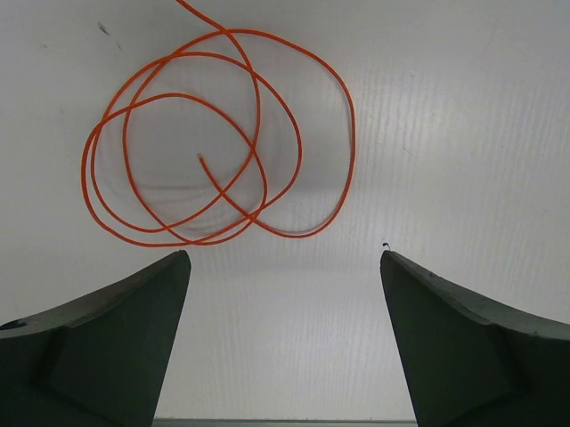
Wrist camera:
estimated 3D distance, point (101, 277) to point (378, 104) (centimetres) ... 20.5
point (101, 277) camera depth (centimetres) ... 23.0
Distance (point (543, 67), point (272, 370)) (centimetres) ... 25.4
point (543, 67) range from camera (centimetres) ... 18.8
